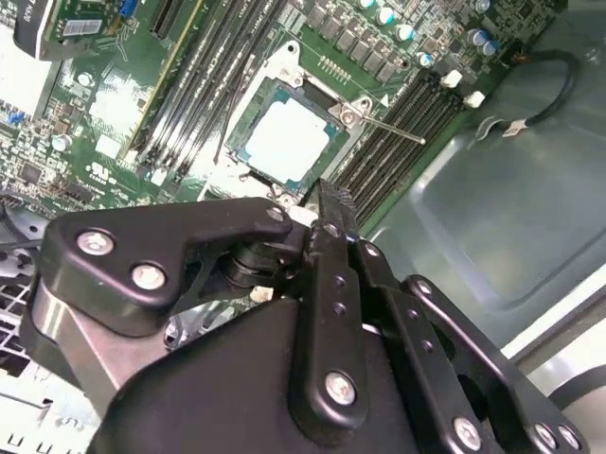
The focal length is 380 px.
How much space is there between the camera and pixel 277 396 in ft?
0.217

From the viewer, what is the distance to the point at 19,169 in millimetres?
249

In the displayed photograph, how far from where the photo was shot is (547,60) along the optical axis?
20.7cm

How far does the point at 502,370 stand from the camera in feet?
0.327

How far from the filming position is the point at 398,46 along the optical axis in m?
0.224

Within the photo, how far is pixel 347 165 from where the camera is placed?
0.843 ft

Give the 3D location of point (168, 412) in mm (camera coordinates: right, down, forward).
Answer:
(-20, 28, 55)

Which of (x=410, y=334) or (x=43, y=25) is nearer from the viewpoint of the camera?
(x=410, y=334)

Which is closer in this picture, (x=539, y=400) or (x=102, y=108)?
(x=539, y=400)

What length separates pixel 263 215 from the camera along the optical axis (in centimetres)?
11.3

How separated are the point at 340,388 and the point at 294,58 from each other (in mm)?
204

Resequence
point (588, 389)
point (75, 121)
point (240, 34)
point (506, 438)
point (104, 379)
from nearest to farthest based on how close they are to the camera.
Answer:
point (104, 379)
point (506, 438)
point (588, 389)
point (240, 34)
point (75, 121)

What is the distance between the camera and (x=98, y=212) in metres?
0.079

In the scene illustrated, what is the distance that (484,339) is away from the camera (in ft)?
0.363

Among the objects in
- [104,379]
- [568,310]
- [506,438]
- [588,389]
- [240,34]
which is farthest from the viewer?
[240,34]

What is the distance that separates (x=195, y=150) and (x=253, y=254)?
0.520 ft

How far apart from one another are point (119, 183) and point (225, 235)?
0.637 feet

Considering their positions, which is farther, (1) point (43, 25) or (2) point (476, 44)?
(2) point (476, 44)

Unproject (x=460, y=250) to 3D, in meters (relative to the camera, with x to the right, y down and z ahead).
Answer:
(0.085, 0.014, 0.200)

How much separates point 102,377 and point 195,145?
0.659ft

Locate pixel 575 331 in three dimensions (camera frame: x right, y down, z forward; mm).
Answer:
(98, 39, 133)

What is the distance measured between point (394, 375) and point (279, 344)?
0.028m
